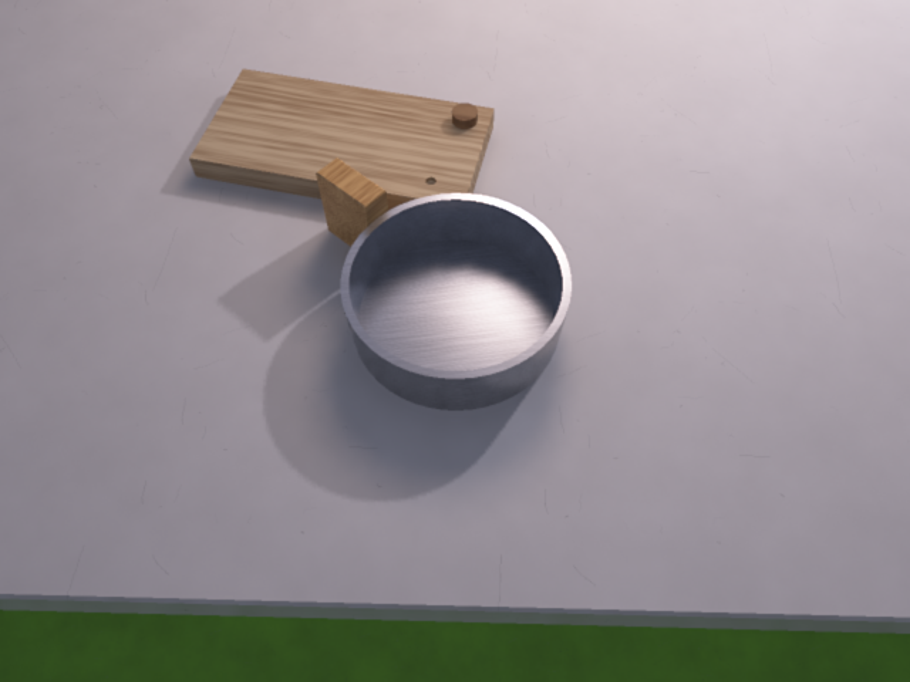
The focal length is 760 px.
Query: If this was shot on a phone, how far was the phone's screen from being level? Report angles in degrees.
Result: 32°
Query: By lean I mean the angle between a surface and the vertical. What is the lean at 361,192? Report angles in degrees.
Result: 89°
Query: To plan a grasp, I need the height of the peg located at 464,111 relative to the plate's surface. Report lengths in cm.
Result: 0.8 centimetres
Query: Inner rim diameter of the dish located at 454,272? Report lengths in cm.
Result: 12.8 centimetres
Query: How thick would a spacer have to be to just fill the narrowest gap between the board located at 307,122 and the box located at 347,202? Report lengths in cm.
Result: 1.1 centimetres
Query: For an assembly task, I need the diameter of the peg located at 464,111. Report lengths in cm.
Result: 1.9 centimetres
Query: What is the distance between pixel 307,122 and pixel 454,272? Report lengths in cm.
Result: 16.8 centimetres
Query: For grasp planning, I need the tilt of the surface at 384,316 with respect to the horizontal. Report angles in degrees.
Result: 0°
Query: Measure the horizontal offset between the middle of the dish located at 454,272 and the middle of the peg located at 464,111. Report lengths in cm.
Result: 16.4 centimetres
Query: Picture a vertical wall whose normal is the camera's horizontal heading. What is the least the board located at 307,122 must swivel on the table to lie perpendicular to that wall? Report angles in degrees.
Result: 76°
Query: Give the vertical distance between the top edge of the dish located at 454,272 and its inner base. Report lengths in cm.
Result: 3.8 centimetres
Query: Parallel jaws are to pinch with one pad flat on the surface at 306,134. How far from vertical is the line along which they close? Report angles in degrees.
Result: 0°
